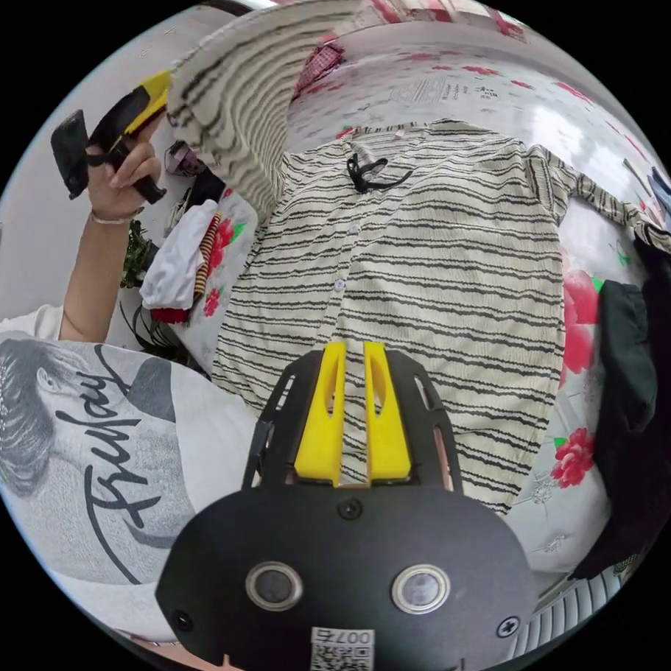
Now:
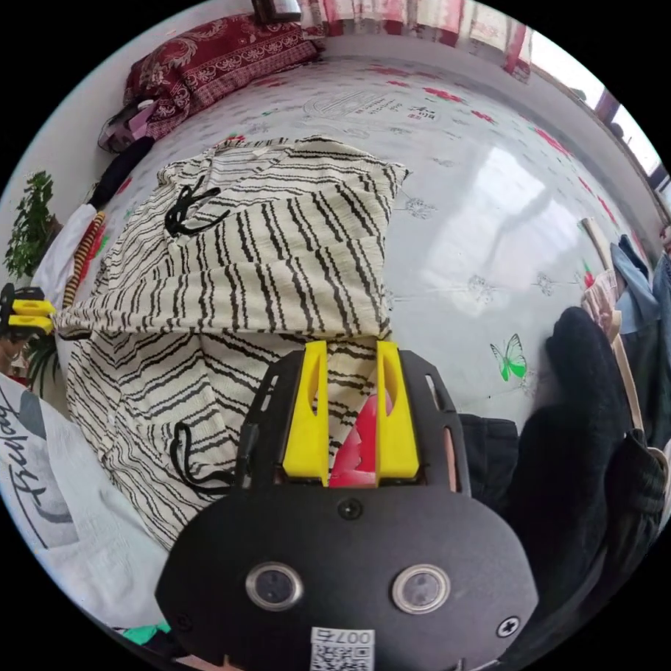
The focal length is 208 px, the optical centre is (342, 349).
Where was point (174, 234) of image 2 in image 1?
[364, 192]
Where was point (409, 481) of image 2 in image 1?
on the gripper
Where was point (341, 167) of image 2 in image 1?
[480, 141]
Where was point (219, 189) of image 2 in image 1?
[385, 159]
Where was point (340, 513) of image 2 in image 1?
on the gripper
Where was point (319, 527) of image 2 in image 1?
on the gripper
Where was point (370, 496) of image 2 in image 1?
on the gripper
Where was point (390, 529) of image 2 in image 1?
on the gripper
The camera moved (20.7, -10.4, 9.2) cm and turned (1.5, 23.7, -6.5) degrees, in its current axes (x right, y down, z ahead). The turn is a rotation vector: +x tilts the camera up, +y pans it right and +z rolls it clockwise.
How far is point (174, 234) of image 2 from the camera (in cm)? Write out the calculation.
Same point in image 1: (364, 192)
Lens distortion: too large to triangulate
Estimated depth ≈ 23.9 cm
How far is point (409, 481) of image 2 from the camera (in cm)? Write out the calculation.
Same point in image 1: it moves with the camera, so can't triangulate
Estimated depth ≈ 5.7 cm
